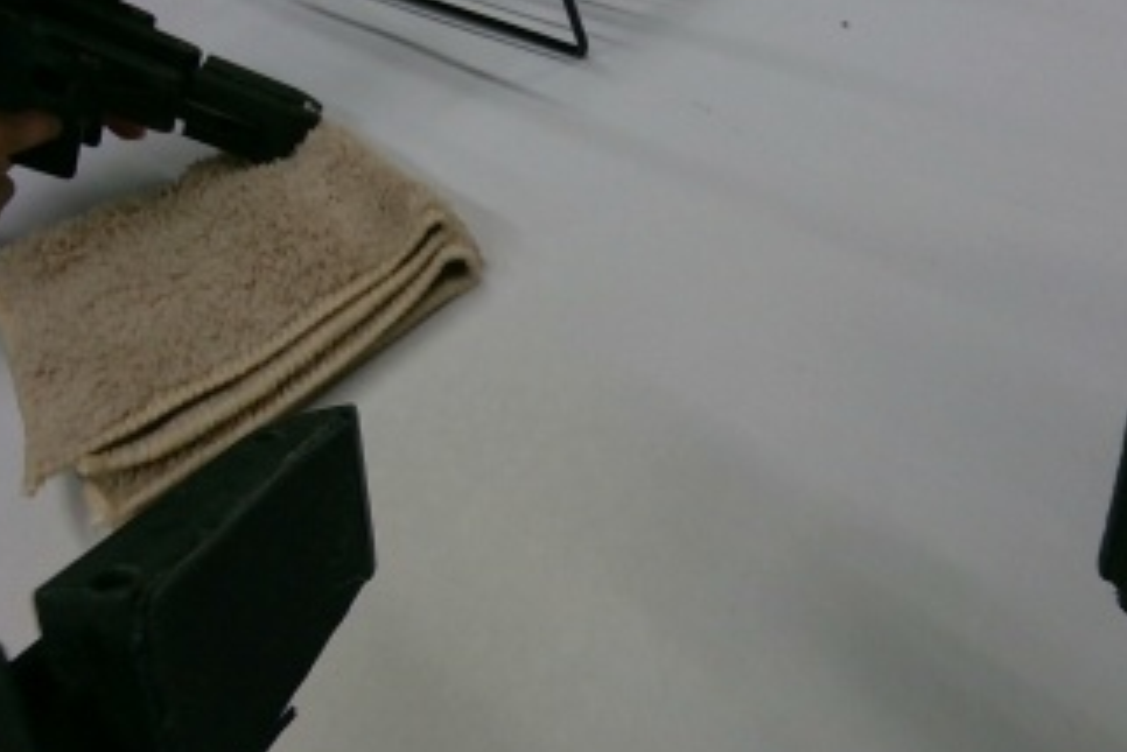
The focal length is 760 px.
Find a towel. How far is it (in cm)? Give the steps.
Pixel: (187, 306)
Opposite edges: (23, 411), (391, 168)
Apparent span = √((391 - 23)² + (411 - 168)²) = 441 px
Real span ≈ 12.4 cm
Depth = focal length × real span / apparent span = 760 × 12.4 / 441 = 21.4 cm
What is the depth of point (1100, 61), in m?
0.234
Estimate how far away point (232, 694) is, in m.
0.066
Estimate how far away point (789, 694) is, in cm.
14.5
